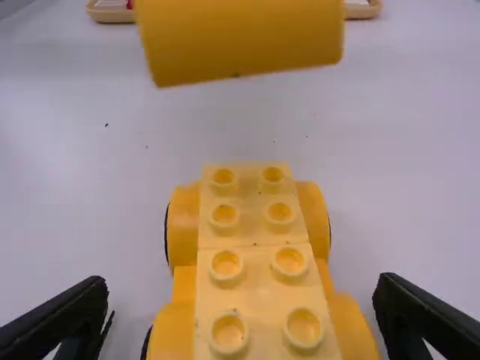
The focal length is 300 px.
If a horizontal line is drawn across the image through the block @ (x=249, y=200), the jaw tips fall below it.
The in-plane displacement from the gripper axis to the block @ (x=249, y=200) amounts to 0.002 m to the right and 0.027 m up.
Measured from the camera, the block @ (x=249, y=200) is 0.094 m away.
